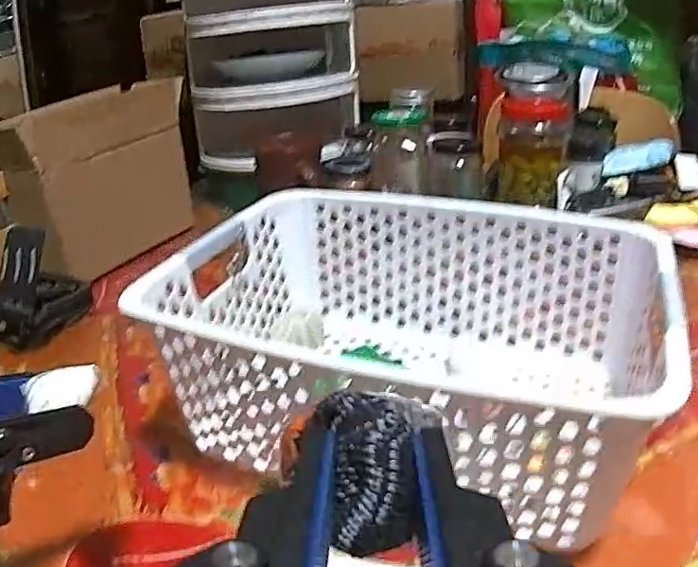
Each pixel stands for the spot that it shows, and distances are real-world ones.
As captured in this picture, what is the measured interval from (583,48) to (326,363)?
37.61 inches

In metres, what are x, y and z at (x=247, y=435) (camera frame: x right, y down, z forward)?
(-0.058, 0.085, 0.316)

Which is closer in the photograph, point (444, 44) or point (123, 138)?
point (123, 138)

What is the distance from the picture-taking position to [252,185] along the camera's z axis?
0.762 metres

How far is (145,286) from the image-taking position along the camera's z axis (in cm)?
32.7

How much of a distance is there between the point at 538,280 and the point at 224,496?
26.0 centimetres

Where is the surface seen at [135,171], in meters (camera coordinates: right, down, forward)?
(-0.248, -0.129, 0.634)

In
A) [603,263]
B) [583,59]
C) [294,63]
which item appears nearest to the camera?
[603,263]

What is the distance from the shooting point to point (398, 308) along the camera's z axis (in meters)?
0.451

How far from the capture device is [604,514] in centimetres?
24.5

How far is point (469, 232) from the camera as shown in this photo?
408 millimetres

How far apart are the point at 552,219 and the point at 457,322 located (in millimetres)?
110

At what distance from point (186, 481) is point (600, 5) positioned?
103.2 cm

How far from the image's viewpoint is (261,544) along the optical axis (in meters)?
0.080

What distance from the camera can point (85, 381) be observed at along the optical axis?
219 mm

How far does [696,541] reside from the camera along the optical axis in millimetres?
263

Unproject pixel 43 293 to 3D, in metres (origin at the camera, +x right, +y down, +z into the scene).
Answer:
(-0.298, 0.010, 0.509)

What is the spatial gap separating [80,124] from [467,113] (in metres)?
0.733

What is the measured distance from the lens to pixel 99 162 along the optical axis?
1.916 ft

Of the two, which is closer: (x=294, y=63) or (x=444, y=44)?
(x=294, y=63)

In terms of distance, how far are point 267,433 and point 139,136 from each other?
0.446 meters

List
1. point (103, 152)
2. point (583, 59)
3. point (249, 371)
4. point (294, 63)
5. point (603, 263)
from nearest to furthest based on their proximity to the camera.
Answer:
1. point (249, 371)
2. point (603, 263)
3. point (103, 152)
4. point (294, 63)
5. point (583, 59)

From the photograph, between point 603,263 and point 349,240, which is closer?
point 603,263
